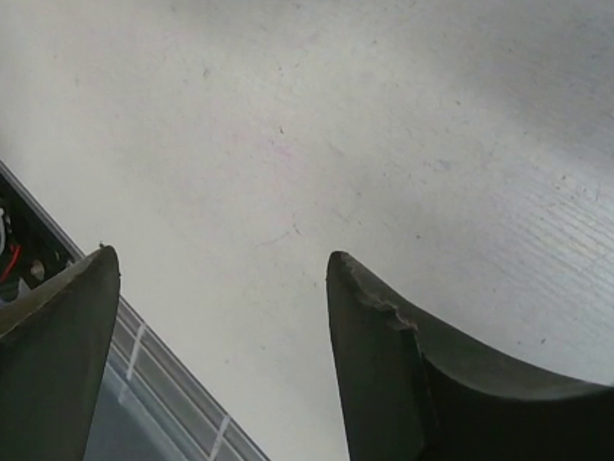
(1) Distance of point (470,128) relative to point (348,222) (mm)? Leave out the unit.
Solution: 82
(2) Guess how far point (470,128) is from the lens. (in mm) Leave out the unit.
Solution: 264
(3) What's the range from the camera to point (174,66) (mm)? Leave out the unit.
Solution: 365
